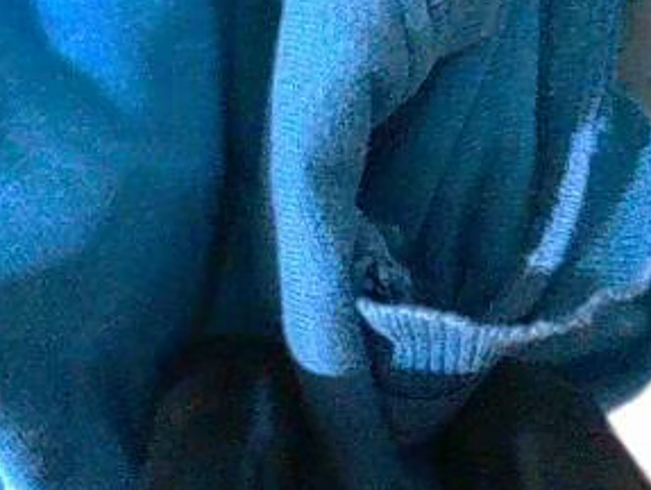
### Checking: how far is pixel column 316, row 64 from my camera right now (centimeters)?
approx. 8cm

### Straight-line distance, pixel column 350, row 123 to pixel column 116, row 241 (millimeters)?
approx. 26mm

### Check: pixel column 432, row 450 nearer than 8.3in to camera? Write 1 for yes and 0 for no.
1

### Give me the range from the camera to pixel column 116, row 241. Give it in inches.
approx. 3in

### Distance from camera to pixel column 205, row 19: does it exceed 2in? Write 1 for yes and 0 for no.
1

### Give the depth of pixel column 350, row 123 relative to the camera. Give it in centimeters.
approx. 8cm

